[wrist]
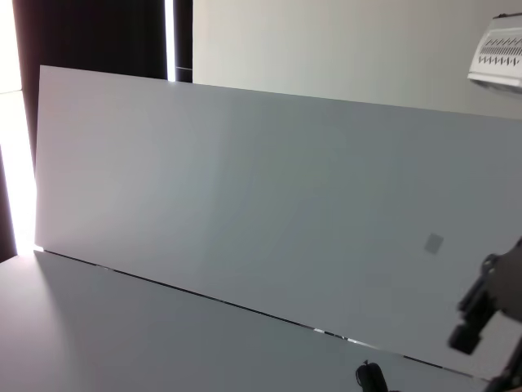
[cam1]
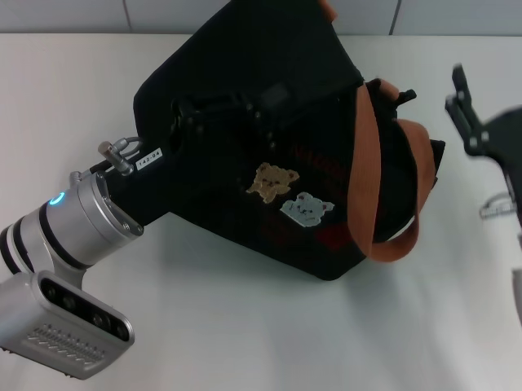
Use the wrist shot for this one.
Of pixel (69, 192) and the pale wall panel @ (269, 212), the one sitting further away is pixel (69, 192).
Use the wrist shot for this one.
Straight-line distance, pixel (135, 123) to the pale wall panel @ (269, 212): 307 millimetres.
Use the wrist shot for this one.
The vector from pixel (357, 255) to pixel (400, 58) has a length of 1373 millimetres.
